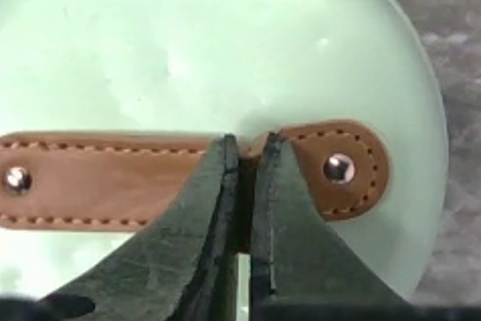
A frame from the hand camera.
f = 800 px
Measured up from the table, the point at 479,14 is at 0 cm.
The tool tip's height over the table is 19 cm.
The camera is 33 cm above the table.
